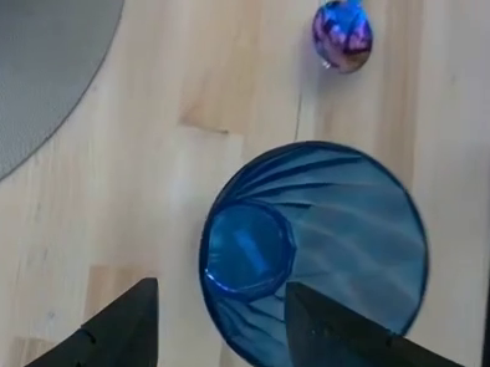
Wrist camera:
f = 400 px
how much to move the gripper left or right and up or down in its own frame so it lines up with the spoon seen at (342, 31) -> right: 3.3 in, then up: 3.3 in
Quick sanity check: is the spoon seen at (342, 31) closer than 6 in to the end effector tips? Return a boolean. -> false
